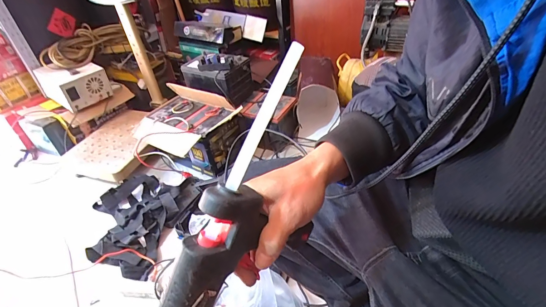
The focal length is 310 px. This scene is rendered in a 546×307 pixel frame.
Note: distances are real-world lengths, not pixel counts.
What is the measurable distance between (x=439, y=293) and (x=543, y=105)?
233mm

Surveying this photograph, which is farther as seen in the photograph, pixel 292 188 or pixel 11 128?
pixel 11 128

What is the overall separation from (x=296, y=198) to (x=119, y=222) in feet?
3.037

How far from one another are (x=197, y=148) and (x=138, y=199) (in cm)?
29.9

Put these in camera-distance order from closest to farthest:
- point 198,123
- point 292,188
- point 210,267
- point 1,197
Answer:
1. point 210,267
2. point 292,188
3. point 198,123
4. point 1,197

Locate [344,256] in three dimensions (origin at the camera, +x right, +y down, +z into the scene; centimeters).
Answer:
(10.1, 14.6, 43.4)

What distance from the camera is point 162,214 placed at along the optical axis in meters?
1.005

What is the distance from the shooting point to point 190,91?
117.3 centimetres

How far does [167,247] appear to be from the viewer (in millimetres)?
957

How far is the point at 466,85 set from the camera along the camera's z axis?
22.2 cm

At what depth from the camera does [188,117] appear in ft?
3.834

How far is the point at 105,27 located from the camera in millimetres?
1329

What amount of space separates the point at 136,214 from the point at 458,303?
94.3 cm

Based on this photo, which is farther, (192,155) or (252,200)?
(192,155)

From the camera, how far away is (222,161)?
1186 mm

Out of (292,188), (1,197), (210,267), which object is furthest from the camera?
(1,197)

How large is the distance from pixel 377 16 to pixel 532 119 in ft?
3.338

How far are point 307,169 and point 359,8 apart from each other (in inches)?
49.20

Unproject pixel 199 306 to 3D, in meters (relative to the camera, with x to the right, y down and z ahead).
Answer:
(-0.065, 0.136, 0.271)

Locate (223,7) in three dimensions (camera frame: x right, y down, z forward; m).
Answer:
(-0.236, -0.699, 1.468)

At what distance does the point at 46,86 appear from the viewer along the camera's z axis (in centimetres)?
126.4

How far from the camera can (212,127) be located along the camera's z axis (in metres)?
1.076
